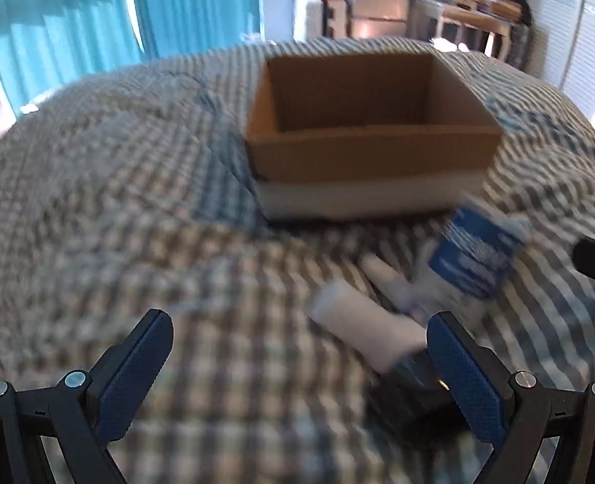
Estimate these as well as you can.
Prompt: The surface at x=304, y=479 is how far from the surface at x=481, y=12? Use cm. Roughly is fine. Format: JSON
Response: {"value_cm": 280}

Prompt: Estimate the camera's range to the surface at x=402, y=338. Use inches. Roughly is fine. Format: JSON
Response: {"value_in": 7}

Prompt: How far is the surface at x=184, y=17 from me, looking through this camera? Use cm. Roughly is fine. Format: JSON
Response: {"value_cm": 174}

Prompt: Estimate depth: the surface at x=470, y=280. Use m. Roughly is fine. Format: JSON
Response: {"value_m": 0.19}

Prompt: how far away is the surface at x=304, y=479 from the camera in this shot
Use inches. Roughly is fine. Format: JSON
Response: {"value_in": 5}

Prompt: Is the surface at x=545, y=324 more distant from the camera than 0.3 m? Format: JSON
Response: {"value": false}

